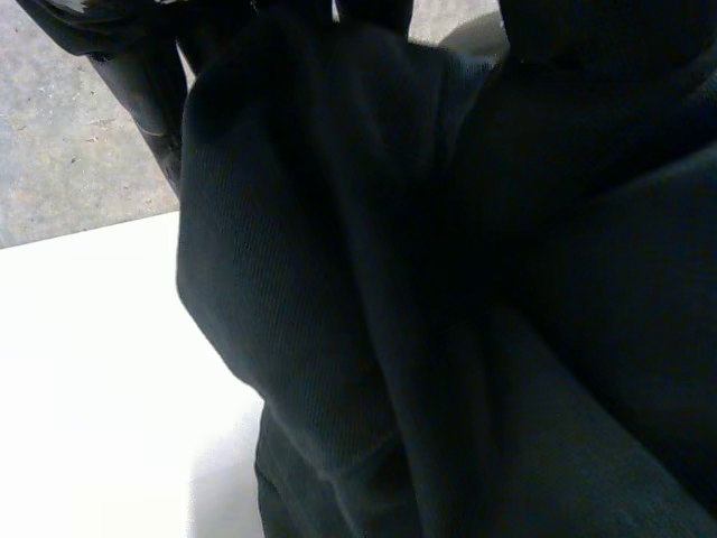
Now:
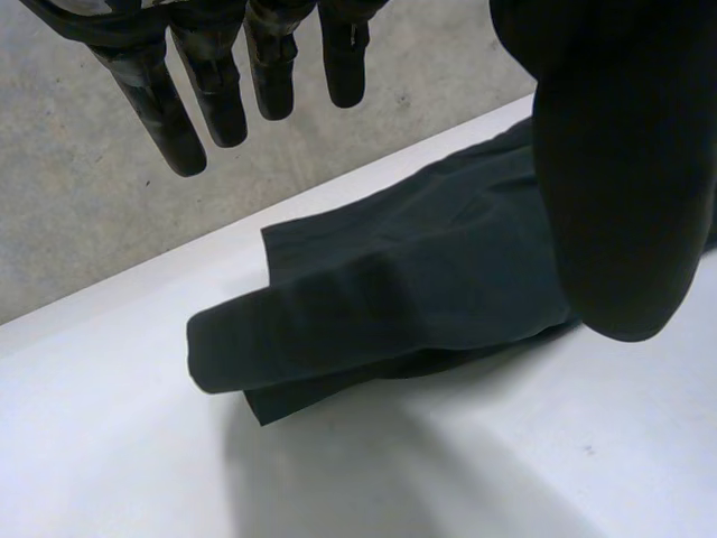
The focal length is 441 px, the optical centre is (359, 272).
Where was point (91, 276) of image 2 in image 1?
out of view
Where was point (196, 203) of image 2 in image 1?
[122, 190]
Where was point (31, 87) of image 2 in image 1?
out of view
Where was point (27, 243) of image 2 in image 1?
out of view
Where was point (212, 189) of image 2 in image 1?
[140, 179]
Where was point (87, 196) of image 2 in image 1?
[5, 162]
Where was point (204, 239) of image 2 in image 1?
[122, 227]
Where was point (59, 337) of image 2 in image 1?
out of view
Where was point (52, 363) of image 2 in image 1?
out of view
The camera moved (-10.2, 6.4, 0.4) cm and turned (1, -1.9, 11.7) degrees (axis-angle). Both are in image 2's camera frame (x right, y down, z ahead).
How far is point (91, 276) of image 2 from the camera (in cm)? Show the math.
In image 1: out of view, so can't triangulate
Depth by eye ~ 62.5 cm
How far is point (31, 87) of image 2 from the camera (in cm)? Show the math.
In image 1: out of view, so can't triangulate
Depth by eye ~ 54.0 cm
